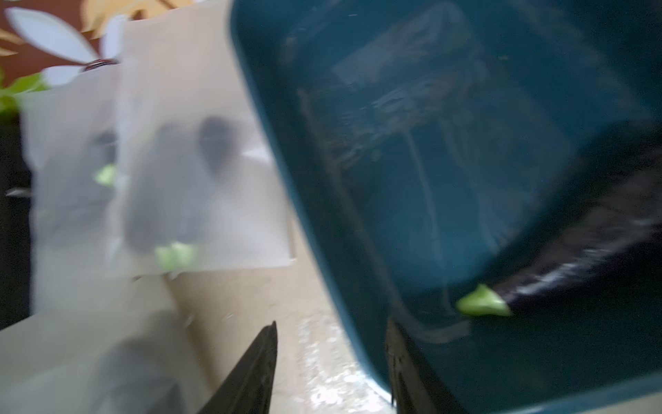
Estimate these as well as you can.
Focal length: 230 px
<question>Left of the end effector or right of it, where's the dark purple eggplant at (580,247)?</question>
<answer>right</answer>
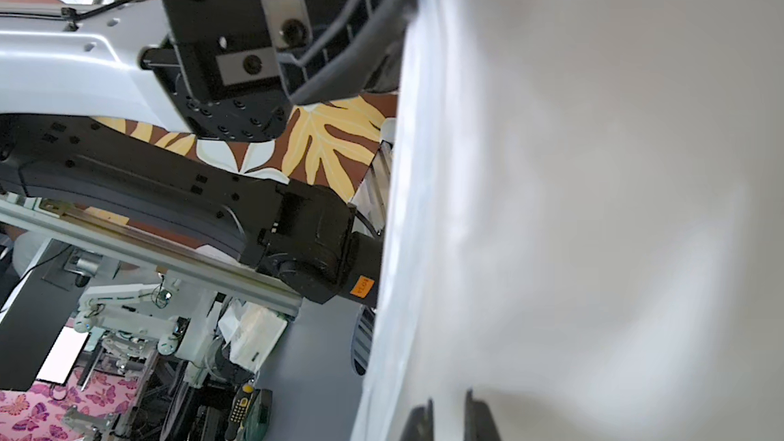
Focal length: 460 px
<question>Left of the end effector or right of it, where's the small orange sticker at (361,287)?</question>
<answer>left</answer>
